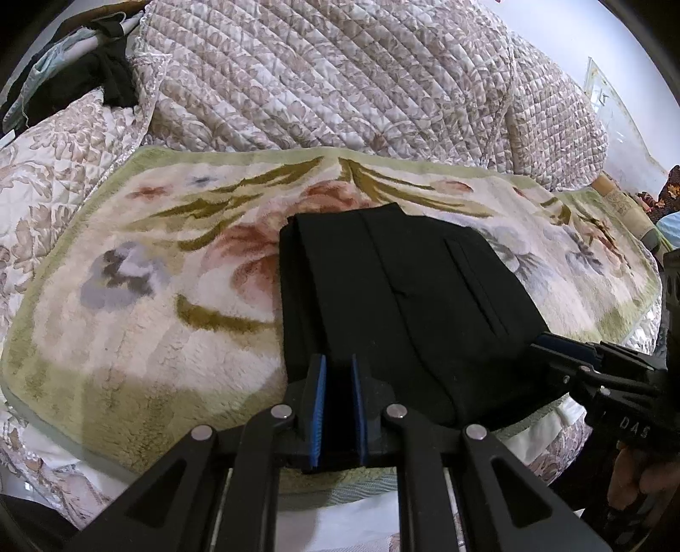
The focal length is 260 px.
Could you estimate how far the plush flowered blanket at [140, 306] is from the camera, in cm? 15.3 cm
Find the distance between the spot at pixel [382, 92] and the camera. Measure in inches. 15.6 in
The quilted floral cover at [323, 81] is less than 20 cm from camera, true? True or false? false
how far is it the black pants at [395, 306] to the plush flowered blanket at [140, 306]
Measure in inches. 7.1 in
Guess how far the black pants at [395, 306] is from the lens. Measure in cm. 15.3 cm
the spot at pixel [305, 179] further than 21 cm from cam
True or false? true
